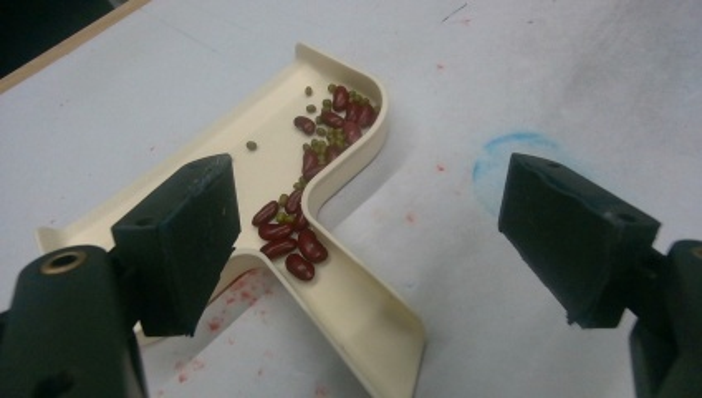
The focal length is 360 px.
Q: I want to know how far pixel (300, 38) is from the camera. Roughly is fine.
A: 253 mm, roughly.
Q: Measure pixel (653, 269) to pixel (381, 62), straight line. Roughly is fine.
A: I'd say 183 mm.
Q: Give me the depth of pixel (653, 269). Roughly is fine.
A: I'd say 66 mm.
